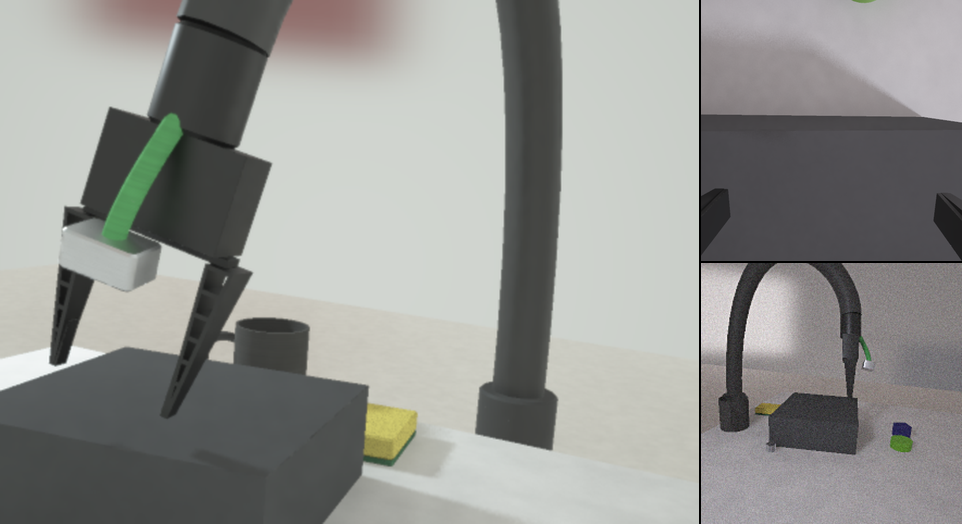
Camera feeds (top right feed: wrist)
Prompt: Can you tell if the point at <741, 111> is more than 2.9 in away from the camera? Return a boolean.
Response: true

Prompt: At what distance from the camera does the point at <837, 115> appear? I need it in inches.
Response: I'd estimate 7.6 in.

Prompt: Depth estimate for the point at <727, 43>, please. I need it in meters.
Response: The point at <727, 43> sits about 0.168 m away.

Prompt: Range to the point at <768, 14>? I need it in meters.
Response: The depth is 0.172 m.

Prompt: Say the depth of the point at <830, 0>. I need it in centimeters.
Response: Maybe 18.1 cm.

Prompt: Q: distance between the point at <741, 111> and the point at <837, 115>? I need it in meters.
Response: About 0.076 m.

